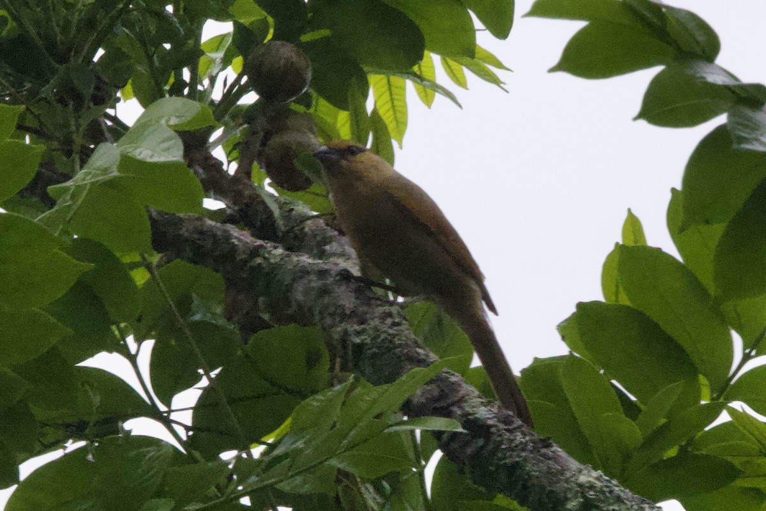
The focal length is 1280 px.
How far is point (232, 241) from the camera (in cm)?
66.6
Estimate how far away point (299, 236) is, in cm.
72.1
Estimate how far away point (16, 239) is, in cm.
51.3
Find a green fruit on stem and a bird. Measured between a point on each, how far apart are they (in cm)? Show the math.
Green fruit on stem: at (278, 71), depth ~ 67.6 cm
Bird: at (415, 250), depth ~ 91.3 cm
Gap in the image plane ~ 12.2 cm
Depth gap = 91.3 - 67.6 = 23.7 cm
Straight-line distance = sqrt(gap in the image plane**2 + depth gap**2) = sqrt(12.2**2 + 23.7**2) = 26.7 cm
